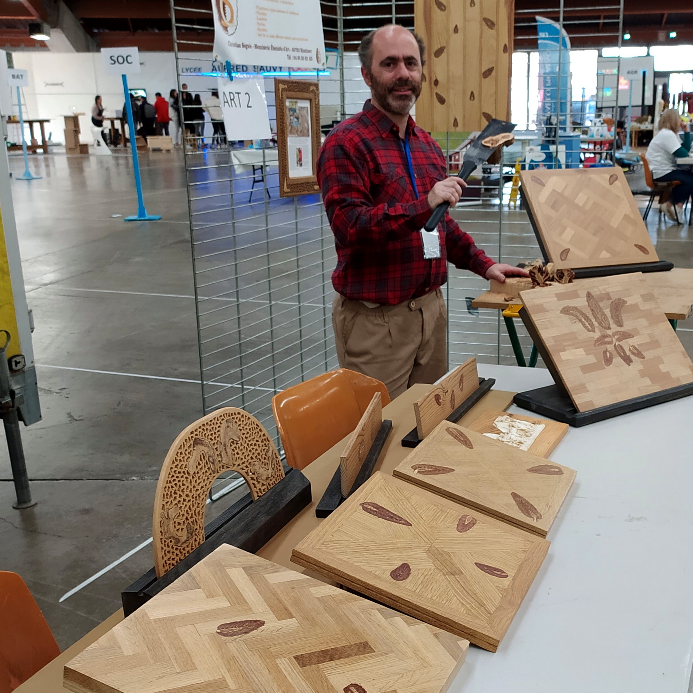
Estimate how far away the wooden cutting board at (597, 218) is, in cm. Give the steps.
Edge pixels: (520, 173), (657, 261)
True span ≈ 41.1 cm
Span in the image = sqrt((657 - 520)^2 + (261 - 173)^2) = 163 px
Focal length ≈ 810 px
Depth = focal length * true span / span in the image = 810 * 41.1 / 163 = 204.2 cm
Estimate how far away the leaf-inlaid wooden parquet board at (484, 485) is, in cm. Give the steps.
Edge pixels: (416, 446), (561, 505)
True span ≈ 26.5 cm
Span in the image = sqrt((561 - 416)^2 + (505 - 446)^2) = 157 px
Depth = focal length * true span / span in the image = 810 * 26.5 / 157 = 136.7 cm
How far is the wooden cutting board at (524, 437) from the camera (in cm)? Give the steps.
Edge pixels: (475, 421), (559, 442)
True span ≈ 17.6 cm
Span in the image = sqrt((559 - 475)^2 + (442 - 421)^2) = 87 px
Depth = focal length * true span / span in the image = 810 * 17.6 / 87 = 163.9 cm
